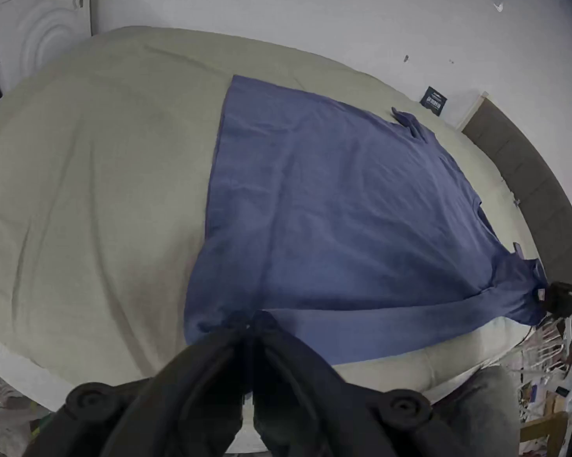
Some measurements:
The range from the camera to the spot at x=81, y=149 is 183mm.
Comparing the spot at x=119, y=137 and the spot at x=123, y=192, the more distant object is the spot at x=119, y=137.
As the crow flies, the spot at x=164, y=312 to the spot at x=123, y=192 is 129mm.
As far as I can tell, the spot at x=264, y=109 is 329mm from the camera.
Of the two, the spot at x=277, y=391 and the spot at x=225, y=226, the farther is the spot at x=225, y=226.
The spot at x=164, y=312 has a depth from the camera of 145mm.
